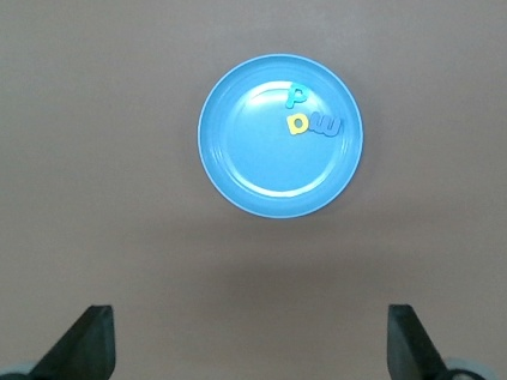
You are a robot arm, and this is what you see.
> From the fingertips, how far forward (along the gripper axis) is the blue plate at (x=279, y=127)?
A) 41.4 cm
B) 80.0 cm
A) 41.4 cm
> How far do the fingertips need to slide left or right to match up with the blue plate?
Right: 0.7 cm.
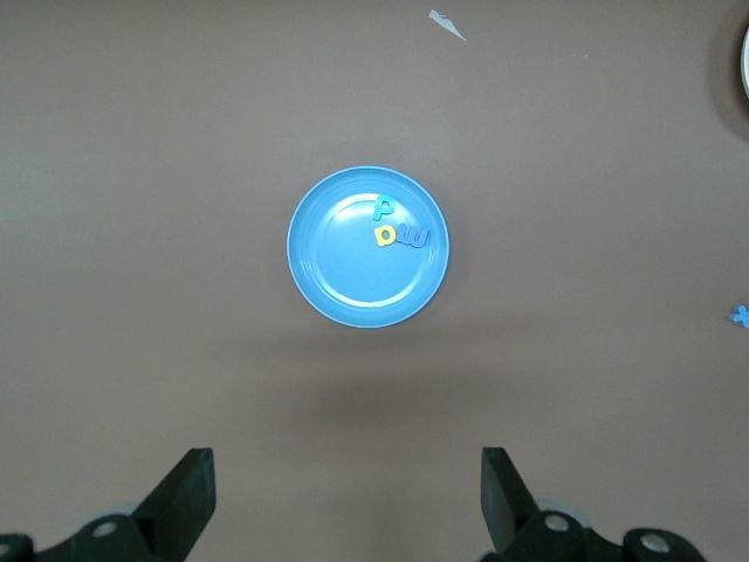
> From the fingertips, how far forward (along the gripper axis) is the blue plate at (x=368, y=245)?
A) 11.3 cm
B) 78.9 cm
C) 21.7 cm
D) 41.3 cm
D) 41.3 cm
